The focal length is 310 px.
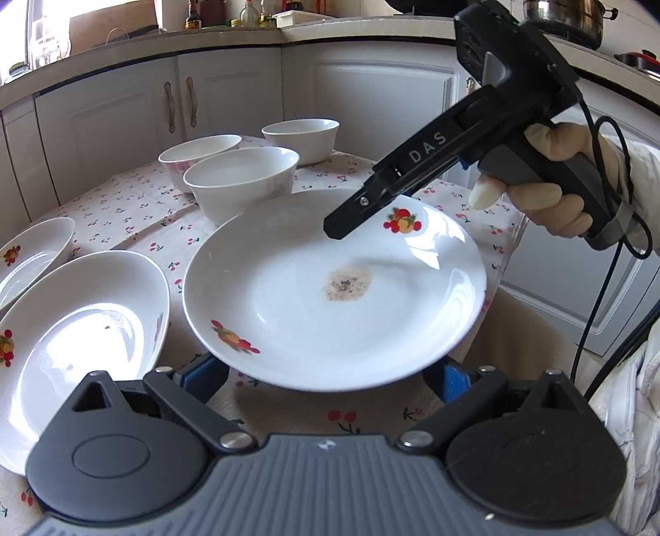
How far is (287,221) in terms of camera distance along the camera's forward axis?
23.0 cm

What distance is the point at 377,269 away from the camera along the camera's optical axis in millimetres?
202

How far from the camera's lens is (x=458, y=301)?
5.95 inches

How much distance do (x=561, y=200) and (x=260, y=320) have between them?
20.5cm

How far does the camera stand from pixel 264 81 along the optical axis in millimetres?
827

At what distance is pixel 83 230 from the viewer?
1.008 feet

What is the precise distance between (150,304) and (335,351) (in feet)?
0.421

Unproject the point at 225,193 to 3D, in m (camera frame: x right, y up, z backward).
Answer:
(-0.082, 0.068, -0.234)

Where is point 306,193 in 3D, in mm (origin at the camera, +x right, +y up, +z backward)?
(-16, 66, -239)

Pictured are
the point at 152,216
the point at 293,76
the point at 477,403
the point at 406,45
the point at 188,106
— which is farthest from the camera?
the point at 293,76

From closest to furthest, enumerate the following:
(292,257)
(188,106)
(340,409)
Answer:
1. (340,409)
2. (292,257)
3. (188,106)

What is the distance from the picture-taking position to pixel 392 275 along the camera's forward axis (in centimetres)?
19.7

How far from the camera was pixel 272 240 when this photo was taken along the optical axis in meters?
0.221

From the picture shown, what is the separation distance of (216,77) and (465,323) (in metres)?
0.899

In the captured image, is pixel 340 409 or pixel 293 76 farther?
pixel 293 76

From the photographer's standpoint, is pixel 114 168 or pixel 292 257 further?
pixel 114 168

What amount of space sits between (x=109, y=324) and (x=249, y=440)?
187 mm

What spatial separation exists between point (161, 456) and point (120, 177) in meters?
0.562

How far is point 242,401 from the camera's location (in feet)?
0.480

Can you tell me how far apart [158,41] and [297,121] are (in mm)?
467

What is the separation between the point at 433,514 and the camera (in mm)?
38

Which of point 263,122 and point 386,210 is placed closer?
point 386,210

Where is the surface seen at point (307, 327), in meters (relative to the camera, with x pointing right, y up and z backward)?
(-0.011, -0.029, -0.171)
